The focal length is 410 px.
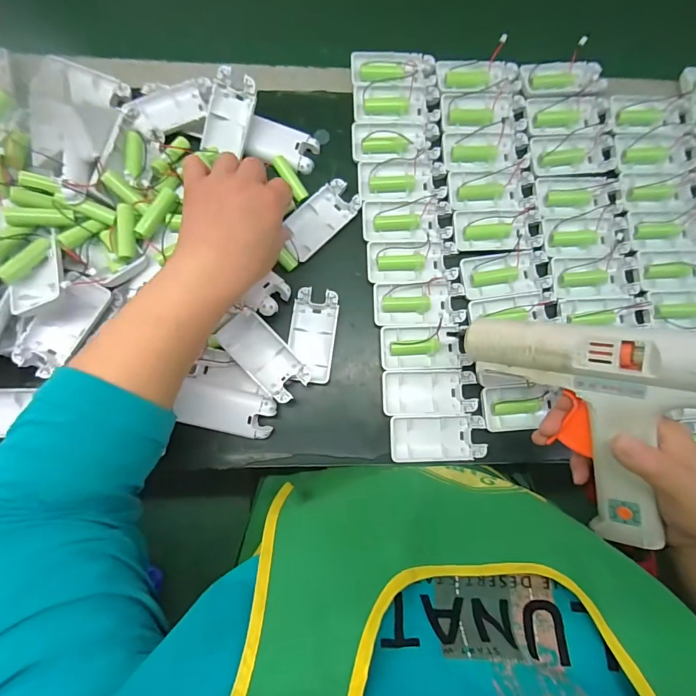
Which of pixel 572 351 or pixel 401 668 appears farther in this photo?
pixel 572 351

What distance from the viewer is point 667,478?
0.855 feet

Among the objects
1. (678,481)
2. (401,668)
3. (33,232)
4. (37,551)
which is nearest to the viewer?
(401,668)

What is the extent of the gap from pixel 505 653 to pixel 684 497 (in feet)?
0.548

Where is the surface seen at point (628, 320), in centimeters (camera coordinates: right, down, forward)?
(30.4, -2.9, 43.2)

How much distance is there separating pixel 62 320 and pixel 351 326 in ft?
0.893

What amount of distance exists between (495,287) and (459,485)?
8.70 inches

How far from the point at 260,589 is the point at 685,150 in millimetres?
621

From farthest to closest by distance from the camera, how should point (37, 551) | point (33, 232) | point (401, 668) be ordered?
point (33, 232) > point (37, 551) > point (401, 668)

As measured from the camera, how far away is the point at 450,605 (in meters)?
0.242

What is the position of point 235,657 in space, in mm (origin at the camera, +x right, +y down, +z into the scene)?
(-59, 162, 210)

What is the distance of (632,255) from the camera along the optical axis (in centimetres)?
43.7

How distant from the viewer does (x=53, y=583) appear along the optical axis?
22.2cm

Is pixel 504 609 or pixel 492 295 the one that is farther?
pixel 492 295

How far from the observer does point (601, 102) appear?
46.2 cm

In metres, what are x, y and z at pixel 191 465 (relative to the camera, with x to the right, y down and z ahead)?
(-0.150, 0.114, 0.394)

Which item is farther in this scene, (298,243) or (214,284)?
(298,243)

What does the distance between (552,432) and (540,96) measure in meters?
0.381

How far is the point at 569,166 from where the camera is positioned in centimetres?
45.5

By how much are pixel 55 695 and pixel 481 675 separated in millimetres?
200

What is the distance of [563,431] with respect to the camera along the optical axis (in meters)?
0.327

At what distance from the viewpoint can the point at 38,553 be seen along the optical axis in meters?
0.227

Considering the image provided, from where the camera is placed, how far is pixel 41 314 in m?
0.376
